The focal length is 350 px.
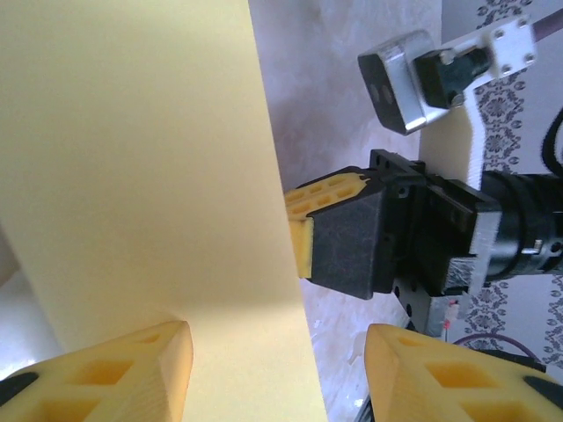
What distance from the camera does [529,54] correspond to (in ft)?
0.463

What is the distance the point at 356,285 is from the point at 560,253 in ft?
0.344

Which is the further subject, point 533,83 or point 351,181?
point 533,83

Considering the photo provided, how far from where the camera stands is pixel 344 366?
310mm

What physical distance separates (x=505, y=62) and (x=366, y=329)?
27.1cm

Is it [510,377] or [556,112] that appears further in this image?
[556,112]

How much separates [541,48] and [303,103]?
508 millimetres

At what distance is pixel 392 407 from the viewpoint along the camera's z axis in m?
0.074

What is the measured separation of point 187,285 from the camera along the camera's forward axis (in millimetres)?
98

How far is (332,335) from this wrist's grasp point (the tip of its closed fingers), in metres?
0.206

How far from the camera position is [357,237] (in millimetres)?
164

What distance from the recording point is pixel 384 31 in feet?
1.075

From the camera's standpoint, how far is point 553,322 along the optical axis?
61.3 cm

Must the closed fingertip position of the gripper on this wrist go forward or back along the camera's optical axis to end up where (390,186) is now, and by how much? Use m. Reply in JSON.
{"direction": "forward", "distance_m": 0.069}

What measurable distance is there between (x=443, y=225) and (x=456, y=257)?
1.9cm

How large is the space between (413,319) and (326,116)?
5.86 inches

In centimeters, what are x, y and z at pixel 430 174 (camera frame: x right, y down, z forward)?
(8.4, -2.2, 18.8)

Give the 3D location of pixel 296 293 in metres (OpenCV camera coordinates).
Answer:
(0.007, 0.026, 0.114)

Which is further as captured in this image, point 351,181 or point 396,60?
point 351,181

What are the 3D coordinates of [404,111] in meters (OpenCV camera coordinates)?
(0.058, -0.047, 0.156)

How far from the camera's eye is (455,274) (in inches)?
5.75

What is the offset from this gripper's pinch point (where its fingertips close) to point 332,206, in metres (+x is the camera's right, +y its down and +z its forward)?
(0.026, -0.038, 0.068)

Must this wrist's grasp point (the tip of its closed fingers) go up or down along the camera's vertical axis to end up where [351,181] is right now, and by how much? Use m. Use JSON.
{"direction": "up", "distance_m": 0.051}

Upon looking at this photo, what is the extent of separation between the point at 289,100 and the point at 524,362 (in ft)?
1.277

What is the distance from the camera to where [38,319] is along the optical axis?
0.357 ft

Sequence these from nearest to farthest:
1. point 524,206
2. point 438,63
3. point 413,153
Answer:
point 438,63
point 524,206
point 413,153

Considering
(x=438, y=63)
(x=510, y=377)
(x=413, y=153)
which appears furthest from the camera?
(x=413, y=153)
